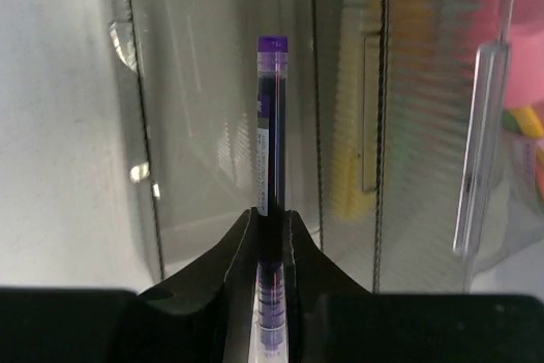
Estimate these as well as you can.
How far apart are the fingertips and the purple pen at column 270, row 125?
(a) 8.0 centimeters
(b) 3.8 centimeters
(b) 3.8 centimeters
